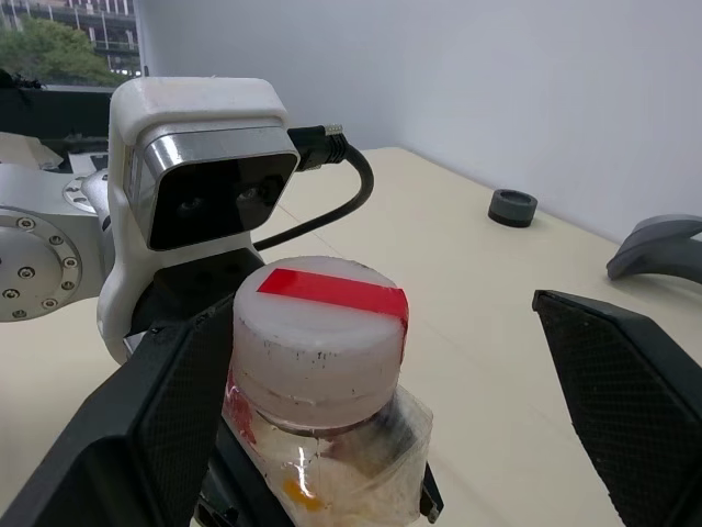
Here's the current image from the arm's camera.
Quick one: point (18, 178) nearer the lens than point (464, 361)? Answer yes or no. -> yes
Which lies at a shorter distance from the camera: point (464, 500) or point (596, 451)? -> point (596, 451)
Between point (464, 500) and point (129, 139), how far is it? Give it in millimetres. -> about 245 mm
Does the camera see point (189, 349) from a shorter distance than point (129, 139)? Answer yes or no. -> yes
